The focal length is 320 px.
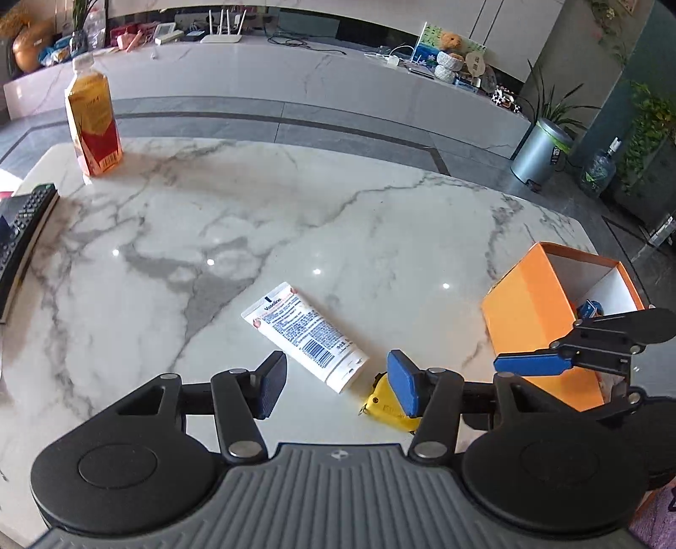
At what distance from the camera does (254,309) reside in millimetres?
278

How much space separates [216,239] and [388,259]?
0.631ft

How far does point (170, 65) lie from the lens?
112.3 centimetres

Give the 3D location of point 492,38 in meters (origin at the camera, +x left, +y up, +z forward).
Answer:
(-0.865, 1.393, 1.229)

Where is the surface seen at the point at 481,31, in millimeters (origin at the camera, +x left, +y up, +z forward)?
(-789, 1409, 1205)

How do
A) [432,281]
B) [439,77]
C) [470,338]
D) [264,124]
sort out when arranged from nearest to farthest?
[470,338] < [432,281] < [264,124] < [439,77]

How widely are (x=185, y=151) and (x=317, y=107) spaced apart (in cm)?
124.1

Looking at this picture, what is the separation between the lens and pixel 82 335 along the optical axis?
220 mm

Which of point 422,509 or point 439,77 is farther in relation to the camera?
point 439,77

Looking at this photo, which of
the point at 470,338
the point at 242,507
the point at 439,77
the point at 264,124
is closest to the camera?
the point at 242,507

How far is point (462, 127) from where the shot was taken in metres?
1.525

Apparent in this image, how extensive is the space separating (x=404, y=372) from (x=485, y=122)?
184.4 centimetres

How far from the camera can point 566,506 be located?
34 millimetres

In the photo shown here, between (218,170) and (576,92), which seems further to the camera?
(576,92)

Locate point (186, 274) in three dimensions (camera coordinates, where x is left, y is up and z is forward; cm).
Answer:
(15.1, 0.8, 28.6)

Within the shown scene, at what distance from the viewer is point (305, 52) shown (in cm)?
118.4

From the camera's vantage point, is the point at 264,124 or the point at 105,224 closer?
the point at 105,224

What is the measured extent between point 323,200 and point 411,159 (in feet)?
3.528

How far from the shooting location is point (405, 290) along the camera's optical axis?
0.338 meters

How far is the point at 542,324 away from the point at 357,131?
133.2cm

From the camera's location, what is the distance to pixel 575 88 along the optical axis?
1.232 meters

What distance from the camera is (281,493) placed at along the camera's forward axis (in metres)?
0.048

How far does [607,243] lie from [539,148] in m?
0.833
